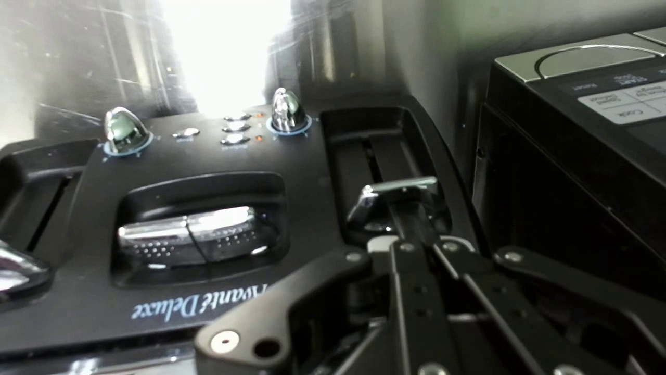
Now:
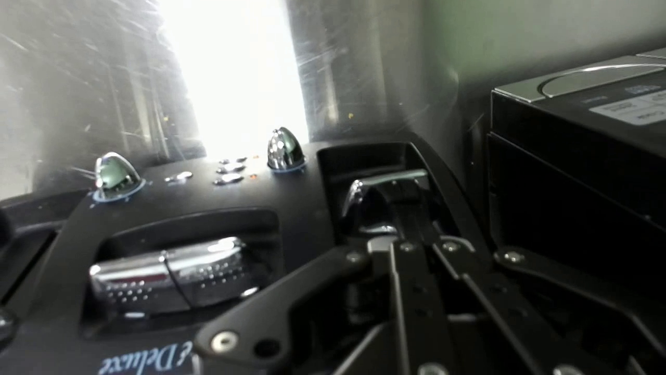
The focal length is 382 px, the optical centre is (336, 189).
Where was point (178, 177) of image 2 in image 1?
[185, 133]
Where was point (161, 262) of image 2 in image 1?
[183, 226]
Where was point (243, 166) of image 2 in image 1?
[248, 126]
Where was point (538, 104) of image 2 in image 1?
[533, 86]
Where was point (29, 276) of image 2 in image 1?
[50, 222]
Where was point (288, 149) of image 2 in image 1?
[292, 110]
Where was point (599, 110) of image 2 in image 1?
[586, 101]
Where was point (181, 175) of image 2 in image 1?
[188, 131]
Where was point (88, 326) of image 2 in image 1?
[117, 275]
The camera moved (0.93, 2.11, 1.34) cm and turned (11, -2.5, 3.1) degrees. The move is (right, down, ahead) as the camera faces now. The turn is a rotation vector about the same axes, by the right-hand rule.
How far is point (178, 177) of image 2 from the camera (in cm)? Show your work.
Match in image 1: (185, 133)
Lens distortion: small
Without the rotation = (185, 133) rotated by (-11, 2.5, -3.1) degrees = (204, 215)
Shift in y = 215 − 177 = 38 px
Pixels from centre = 215 − 189 = 26 px
Depth = (focal length × move down − pixels from centre × move ahead) ÷ shift = (382 × 2.11 − 26 × 1.34) ÷ 38 = (806.02 − 34.84) ÷ 38 = 771.18 ÷ 38 = 20.3 cm
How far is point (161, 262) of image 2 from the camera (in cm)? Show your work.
Match in image 1: (183, 226)
Lens distortion: small
Without the rotation = (183, 226) rotated by (-11, 2.5, -3.1) degrees = (201, 309)
Shift in y = 309 − 262 = 47 px
Pixels from centre = 309 − 189 = 120 px
Depth = (focal length × move down − pixels from centre × move ahead) ÷ shift = (382 × 2.11 − 120 × 1.34) ÷ 47 = (806.02 − 160.8) ÷ 47 = 645.22 ÷ 47 = 13.7 cm
